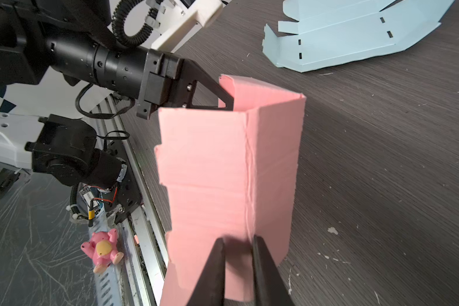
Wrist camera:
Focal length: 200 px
If we only count the gripper's forward direction, how far is the pink box @ x=215, y=169 from the fingertips?
Approximately 12 millimeters.
Is the pink box @ x=215, y=169 sitting left or right of the fingertips?
Left.
